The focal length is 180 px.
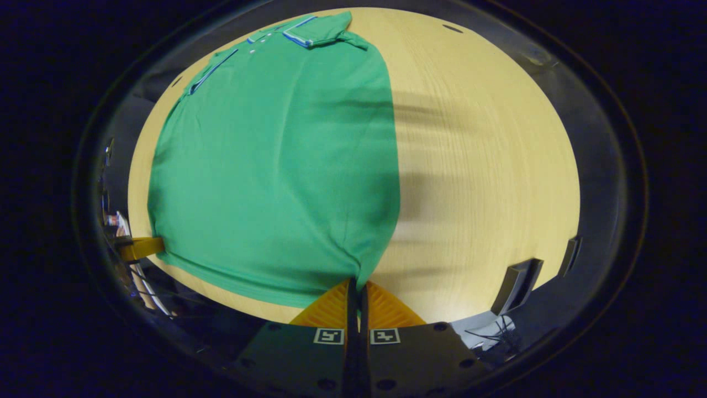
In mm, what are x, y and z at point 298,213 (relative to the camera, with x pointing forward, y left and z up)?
(135, 45, -8)

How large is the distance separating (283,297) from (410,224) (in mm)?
138

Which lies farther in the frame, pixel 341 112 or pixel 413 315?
pixel 341 112

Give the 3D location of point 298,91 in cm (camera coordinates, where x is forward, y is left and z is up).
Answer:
(13.2, 5.6, 12.4)

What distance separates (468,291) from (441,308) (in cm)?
3.4

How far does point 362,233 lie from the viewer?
0.13m

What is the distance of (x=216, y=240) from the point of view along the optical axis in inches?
5.48

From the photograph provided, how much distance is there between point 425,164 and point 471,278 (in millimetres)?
129

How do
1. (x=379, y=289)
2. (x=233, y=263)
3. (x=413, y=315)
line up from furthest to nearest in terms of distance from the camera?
(x=233, y=263)
(x=379, y=289)
(x=413, y=315)

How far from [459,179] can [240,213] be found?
19.5 cm

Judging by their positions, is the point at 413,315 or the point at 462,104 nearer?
the point at 413,315

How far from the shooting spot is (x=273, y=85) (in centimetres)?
13.2

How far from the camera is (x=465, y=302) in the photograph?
0.13 metres

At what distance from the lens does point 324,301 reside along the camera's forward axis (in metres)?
0.10

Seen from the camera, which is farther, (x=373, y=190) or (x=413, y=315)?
(x=373, y=190)

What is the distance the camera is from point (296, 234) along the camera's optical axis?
5.35 inches

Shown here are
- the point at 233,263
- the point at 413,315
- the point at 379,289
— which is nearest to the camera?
the point at 413,315

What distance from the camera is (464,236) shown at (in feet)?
0.42

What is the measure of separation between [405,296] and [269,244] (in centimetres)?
13.0

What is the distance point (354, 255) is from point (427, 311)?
102 mm

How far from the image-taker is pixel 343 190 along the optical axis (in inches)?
5.31

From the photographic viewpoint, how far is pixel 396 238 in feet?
0.44

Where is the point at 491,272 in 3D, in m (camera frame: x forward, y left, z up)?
(0.127, -0.138, -0.079)
